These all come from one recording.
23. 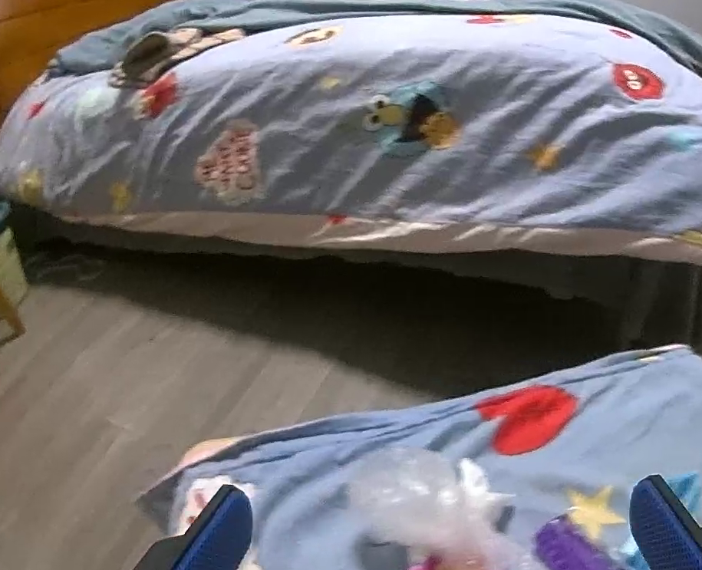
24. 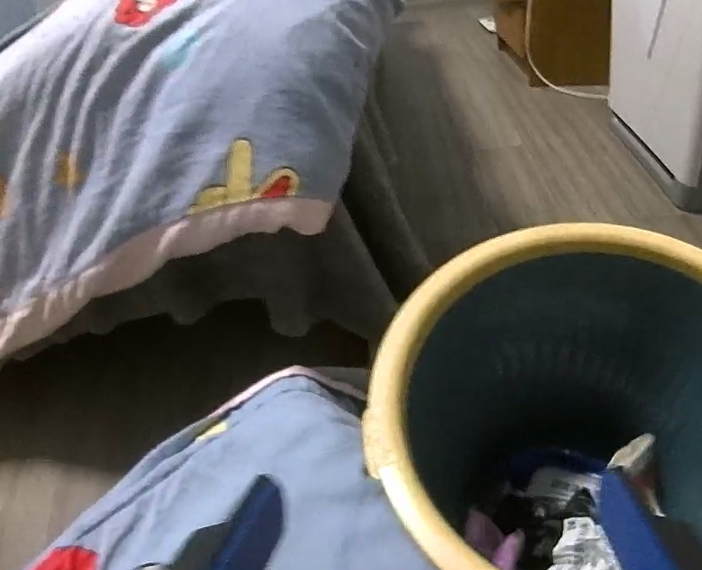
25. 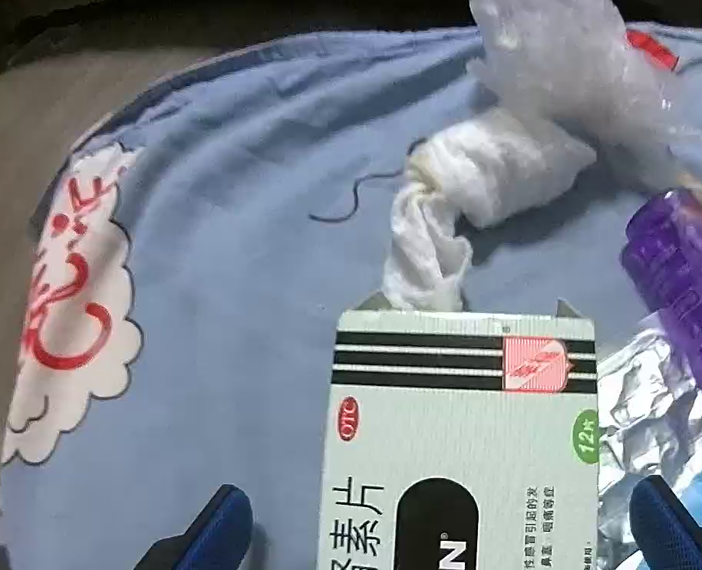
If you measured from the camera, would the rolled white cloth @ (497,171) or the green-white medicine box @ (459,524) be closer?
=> The green-white medicine box
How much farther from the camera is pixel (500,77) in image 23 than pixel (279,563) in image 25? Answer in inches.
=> 18.2 inches
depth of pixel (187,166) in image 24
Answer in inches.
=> About 11.3 inches
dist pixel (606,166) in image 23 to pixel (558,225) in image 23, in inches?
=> About 3.8 inches
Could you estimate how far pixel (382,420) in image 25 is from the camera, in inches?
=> About 4.5 inches
